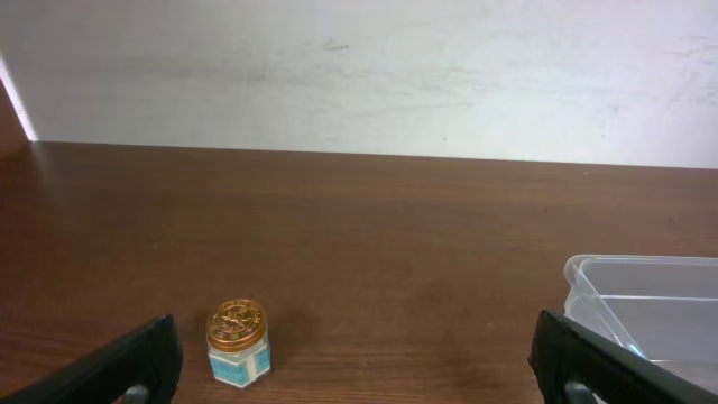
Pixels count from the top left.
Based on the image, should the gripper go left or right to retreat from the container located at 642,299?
Left

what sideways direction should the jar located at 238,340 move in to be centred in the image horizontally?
Right

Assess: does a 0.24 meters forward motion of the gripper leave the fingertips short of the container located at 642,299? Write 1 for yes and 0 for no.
0

